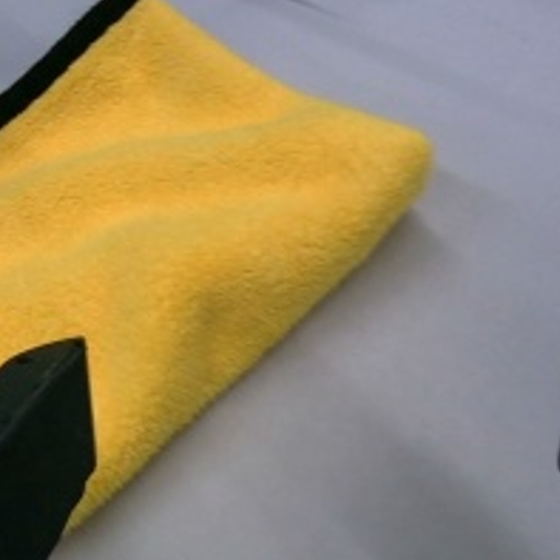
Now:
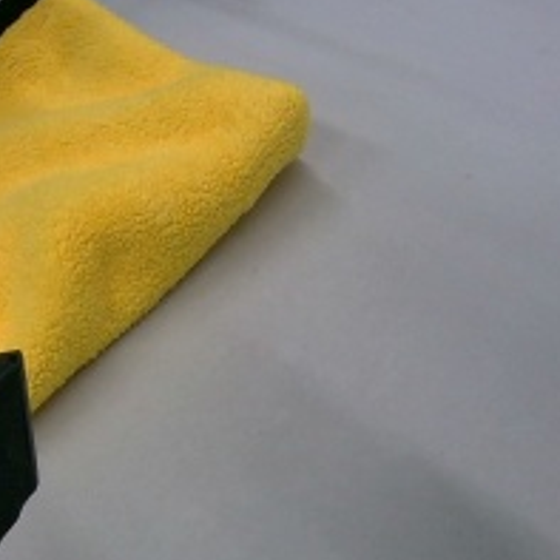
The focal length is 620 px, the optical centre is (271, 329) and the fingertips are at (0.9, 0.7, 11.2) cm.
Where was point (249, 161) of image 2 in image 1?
[368, 215]
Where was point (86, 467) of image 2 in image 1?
[168, 527]
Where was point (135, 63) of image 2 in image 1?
[231, 91]
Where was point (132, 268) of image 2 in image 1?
[235, 328]
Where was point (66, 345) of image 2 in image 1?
[165, 413]
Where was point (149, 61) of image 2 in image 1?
[247, 88]
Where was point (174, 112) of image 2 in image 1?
[284, 154]
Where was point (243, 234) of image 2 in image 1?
[350, 291]
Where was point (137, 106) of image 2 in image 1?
[242, 144]
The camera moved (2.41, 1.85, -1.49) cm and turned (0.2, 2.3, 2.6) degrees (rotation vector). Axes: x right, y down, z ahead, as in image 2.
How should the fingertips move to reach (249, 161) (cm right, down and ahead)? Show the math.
Match in image 1: (368, 215)
Lens distortion: small
Corrected for the turn = (368, 215) rotated by (-0.2, -2.3, -2.6) degrees = (337, 214)
Shift in x = 337 - 249 = 88 px
Pixels from centre = 337 - 271 = 66 px
Depth = (focal length × move right - pixels from centre × move ahead) / shift = (620 × 2.41 - 66 × (-1.49)) / 88 = (1494.2 - (-98.34)) / 88 = 1592.54 / 88 = 18.1 cm
Right of the camera = (x - centre x) × depth / focal length = (249 - 271) × 18.1 / 620 = -0.6 cm
Down from the camera = (y - centre y) × depth / focal length = (161 - 329) × 18.1 / 620 = -4.9 cm
Offset = (right, down, depth) - fingertips = (-0.6, -4.9, 18.1) - (0.9, 0.7, 11.2) = (-1.5, -5.6, 6.9) cm
Between the fingers? no
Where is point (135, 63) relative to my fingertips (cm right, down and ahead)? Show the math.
Match in image 1: (231, 91)
Lens distortion: small
Corrected for the turn = (231, 91) rotated by (-0.2, -2.3, -2.6) degrees = (195, 95)
Shift in x = 195 - 135 = 60 px
Pixels from centre = 195 - 271 = -76 px
Depth = (focal length × move right - pixels from centre × move ahead) / shift = (620 × 2.41 - (-76) × (-1.49)) / 60 = (1494.2 - 113.24) / 60 = 1380.96 / 60 = 23.0 cm
Right of the camera = (x - centre x) × depth / focal length = (135 - 271) × 23.0 / 620 = -5.0 cm
Down from the camera = (y - centre y) × depth / focal length = (63 - 329) × 23.0 / 620 = -9.9 cm
Offset = (right, down, depth) - fingertips = (-5.0, -9.9, 23.0) - (0.9, 0.7, 11.2) = (-5.9, -10.6, 11.8) cm
Between the fingers? no
